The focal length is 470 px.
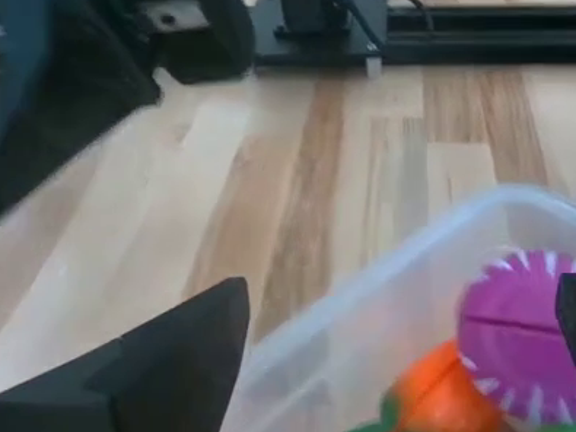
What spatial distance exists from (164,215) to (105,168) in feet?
0.235

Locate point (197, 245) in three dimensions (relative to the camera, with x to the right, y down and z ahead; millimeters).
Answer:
(-51, 17, 285)

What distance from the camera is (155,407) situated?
7.2 cm

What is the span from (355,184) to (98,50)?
0.172 metres

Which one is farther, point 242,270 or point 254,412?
point 242,270

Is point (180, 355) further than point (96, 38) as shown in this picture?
No

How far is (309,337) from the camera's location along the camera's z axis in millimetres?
138

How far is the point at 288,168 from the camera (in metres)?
0.320

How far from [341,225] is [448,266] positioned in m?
0.118

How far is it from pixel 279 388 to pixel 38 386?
0.084 meters

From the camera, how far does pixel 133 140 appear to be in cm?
36.6

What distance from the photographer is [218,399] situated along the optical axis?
9.2cm

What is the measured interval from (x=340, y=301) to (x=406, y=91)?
26.3 cm

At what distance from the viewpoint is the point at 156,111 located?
389 mm

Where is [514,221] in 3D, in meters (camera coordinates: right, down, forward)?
(0.082, 0.002, 0.164)

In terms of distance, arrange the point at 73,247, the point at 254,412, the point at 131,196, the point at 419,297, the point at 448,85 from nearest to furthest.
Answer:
1. the point at 254,412
2. the point at 419,297
3. the point at 73,247
4. the point at 131,196
5. the point at 448,85

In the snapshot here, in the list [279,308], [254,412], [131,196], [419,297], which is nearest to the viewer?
[254,412]

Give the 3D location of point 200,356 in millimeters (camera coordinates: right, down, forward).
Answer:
(-15, 24, 85)

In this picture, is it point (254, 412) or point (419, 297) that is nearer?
point (254, 412)

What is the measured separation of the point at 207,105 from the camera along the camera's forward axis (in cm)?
38.4

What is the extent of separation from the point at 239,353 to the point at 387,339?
0.253 ft

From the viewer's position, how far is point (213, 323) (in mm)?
89

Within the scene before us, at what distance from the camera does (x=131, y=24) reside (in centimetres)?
17.2
